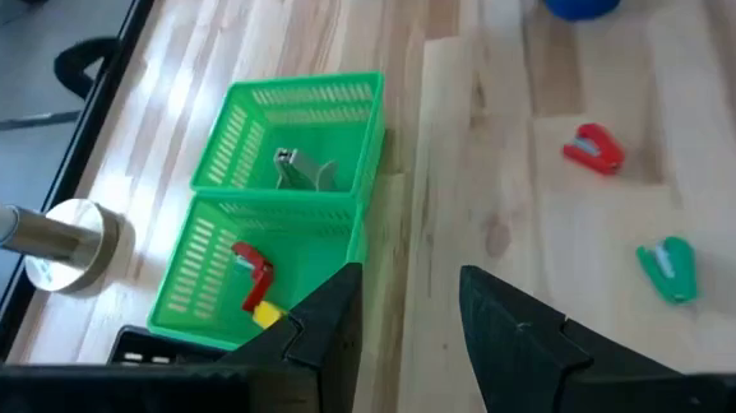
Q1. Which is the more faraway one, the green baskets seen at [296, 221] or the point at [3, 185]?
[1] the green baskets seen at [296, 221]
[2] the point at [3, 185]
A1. 2

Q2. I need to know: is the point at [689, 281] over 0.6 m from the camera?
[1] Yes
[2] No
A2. 2

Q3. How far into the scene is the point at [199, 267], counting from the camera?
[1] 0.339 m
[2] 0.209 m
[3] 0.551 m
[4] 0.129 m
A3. 1

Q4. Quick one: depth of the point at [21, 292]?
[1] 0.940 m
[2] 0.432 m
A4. 2

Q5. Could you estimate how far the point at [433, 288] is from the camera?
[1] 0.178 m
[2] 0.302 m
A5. 2

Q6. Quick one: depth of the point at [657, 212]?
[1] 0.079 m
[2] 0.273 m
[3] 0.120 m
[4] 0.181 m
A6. 2

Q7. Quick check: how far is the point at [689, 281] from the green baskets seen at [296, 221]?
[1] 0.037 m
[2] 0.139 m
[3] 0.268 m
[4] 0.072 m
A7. 3

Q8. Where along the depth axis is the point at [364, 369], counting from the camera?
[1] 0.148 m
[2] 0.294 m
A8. 2

